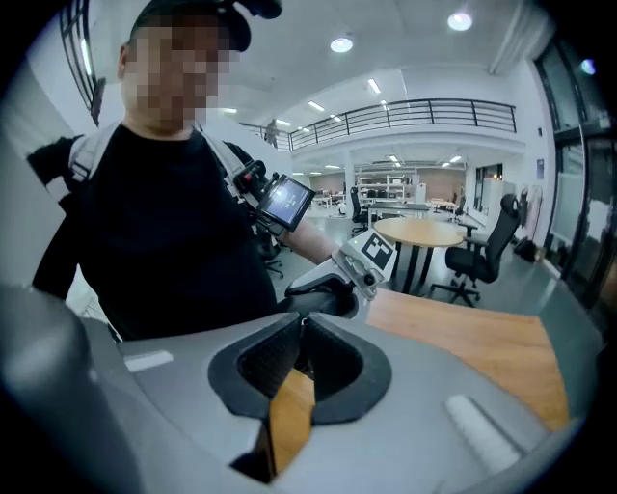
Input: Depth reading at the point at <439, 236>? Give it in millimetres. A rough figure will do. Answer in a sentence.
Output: It's about 1107 mm away.
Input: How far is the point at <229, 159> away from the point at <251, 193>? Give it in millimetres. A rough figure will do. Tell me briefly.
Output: About 91 mm, straight-line.
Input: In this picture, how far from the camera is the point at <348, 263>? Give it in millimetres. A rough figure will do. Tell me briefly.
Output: Looks like 224 mm.
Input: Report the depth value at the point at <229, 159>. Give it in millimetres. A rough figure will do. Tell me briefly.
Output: Somewhere near 263 mm.
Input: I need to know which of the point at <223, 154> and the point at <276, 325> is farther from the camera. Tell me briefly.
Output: The point at <223, 154>, I'd say.
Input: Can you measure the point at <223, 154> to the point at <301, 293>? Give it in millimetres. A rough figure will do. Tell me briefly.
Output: Estimated: 309 mm.
